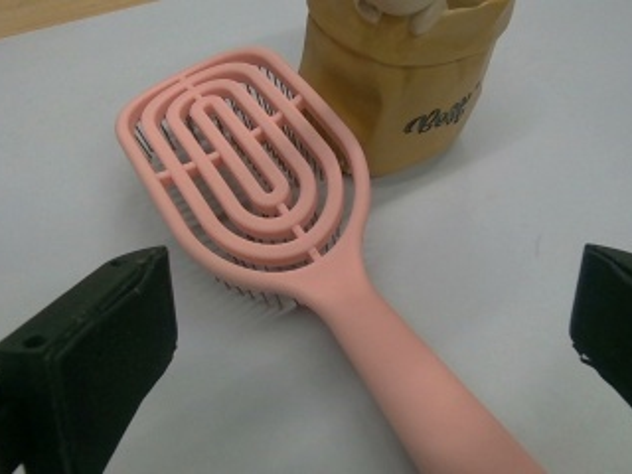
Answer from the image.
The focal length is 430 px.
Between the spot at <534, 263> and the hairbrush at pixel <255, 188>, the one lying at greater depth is the spot at <534, 263>.
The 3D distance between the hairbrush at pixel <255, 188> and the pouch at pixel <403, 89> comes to 6.5cm.
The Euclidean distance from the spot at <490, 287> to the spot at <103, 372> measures 14.6cm.
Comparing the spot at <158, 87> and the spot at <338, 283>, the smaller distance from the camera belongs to the spot at <338, 283>.
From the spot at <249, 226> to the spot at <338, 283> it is 3.6cm.
